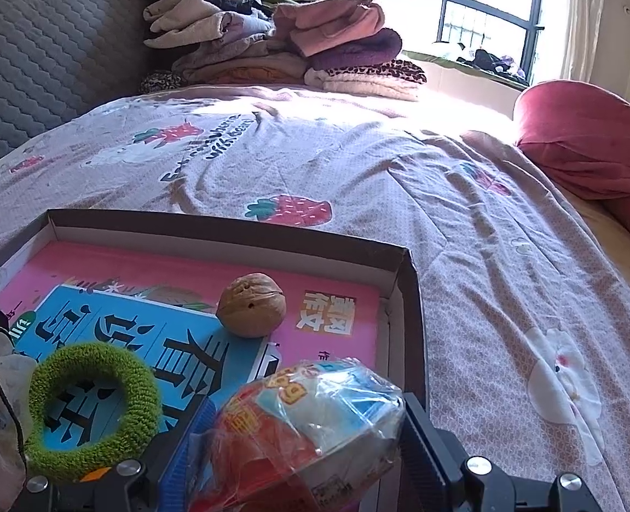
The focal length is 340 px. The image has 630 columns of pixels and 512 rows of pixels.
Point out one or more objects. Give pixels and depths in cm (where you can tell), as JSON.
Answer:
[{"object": "green knitted ring", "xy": [93, 412]}, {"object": "walnut", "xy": [252, 311], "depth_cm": 15.7}]

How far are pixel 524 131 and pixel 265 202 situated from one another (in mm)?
592

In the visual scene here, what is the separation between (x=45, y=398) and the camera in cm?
10.9

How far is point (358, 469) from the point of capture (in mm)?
82

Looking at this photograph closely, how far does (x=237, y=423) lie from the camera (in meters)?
0.086

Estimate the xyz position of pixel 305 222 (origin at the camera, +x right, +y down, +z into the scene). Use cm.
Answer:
(-0.8, -2.8, 27.7)

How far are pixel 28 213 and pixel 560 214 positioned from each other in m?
0.607

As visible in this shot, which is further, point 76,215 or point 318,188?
point 318,188

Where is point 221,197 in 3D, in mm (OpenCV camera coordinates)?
(-86, -55, 301)

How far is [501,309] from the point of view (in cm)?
20.7

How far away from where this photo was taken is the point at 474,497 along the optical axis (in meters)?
0.058

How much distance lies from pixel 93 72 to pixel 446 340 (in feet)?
3.876

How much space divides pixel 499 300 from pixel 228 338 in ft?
0.606

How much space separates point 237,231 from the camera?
0.707ft

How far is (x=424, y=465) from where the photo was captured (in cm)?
7.4

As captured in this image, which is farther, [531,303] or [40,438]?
[531,303]

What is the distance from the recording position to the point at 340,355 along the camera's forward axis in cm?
16.3

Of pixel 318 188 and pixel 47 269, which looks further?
pixel 318 188
